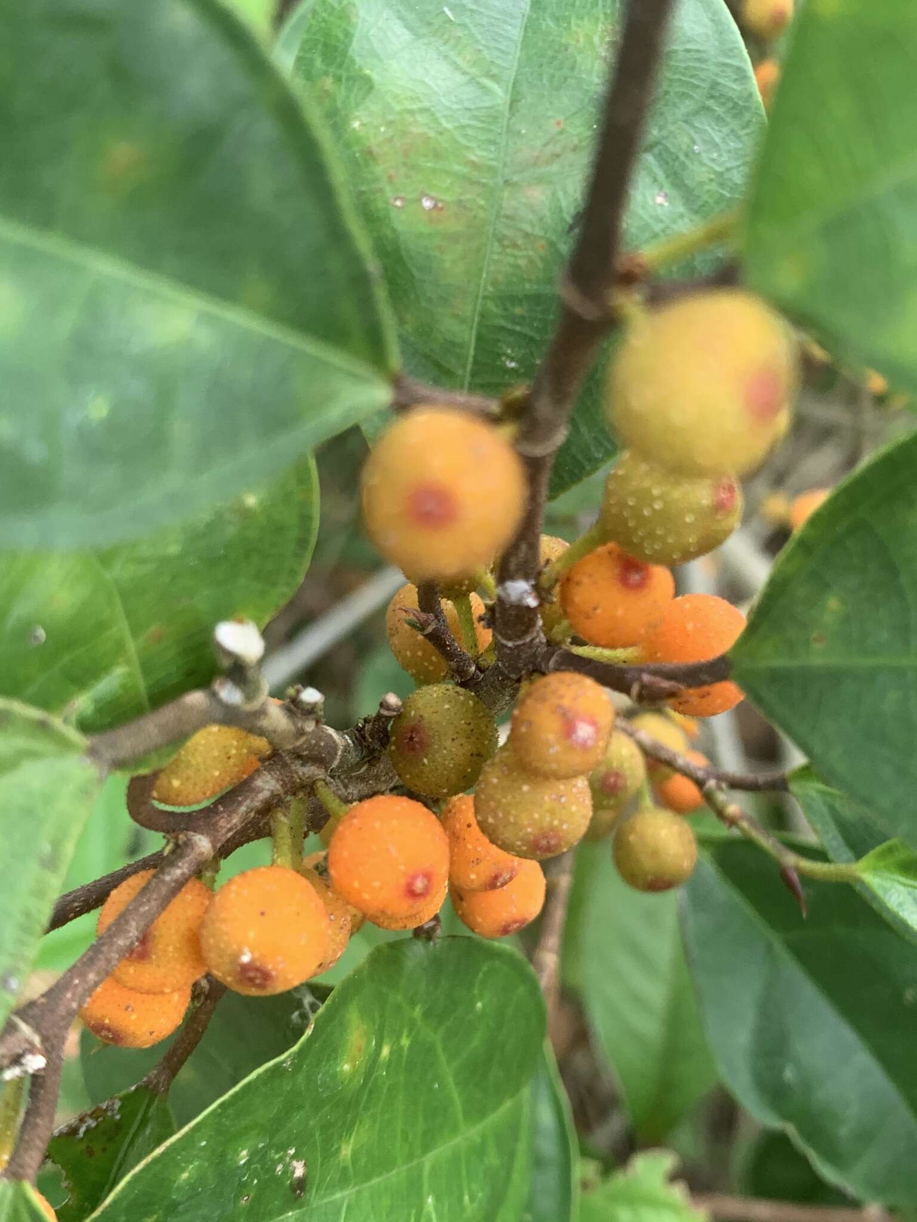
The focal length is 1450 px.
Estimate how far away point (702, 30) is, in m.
0.10
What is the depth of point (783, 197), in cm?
7.2
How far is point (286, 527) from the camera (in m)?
0.09
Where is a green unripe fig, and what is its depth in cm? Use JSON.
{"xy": [703, 384], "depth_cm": 7.2}
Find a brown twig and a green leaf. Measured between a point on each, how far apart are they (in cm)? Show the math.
Brown twig: pixel (554, 932), depth ≈ 14.4 cm
Green leaf: pixel (639, 993), depth ≈ 17.1 cm
Difference across the image ≈ 1.8 cm
Depth difference = 17.1 - 14.4 = 2.7 cm
Straight-line distance = √(difference across the image² + depth difference²) = √(1.8² + 2.7²) = 3.2 cm
